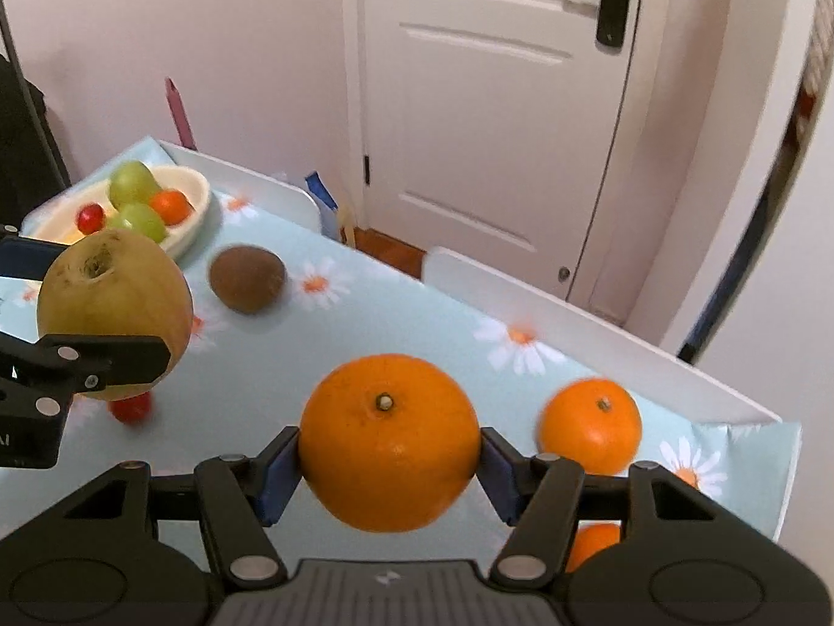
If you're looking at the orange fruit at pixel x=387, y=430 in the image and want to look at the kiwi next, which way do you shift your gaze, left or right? Left
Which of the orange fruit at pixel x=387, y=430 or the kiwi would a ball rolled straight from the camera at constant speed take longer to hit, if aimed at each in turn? The kiwi
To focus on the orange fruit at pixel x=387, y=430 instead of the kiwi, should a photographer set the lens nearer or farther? Nearer
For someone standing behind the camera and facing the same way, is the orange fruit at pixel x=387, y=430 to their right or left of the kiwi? Right
